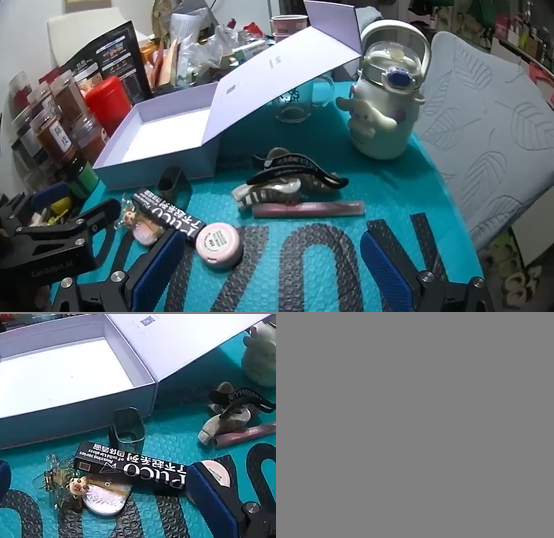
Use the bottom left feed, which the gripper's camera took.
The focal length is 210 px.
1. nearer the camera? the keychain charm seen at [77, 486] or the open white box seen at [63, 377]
keychain charm
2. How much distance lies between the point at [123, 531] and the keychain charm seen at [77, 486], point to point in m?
0.066
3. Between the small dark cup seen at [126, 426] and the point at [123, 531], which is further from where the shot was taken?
small dark cup seen at [126, 426]
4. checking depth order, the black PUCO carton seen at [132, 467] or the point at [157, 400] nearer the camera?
black PUCO carton seen at [132, 467]
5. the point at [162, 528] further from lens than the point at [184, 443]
no
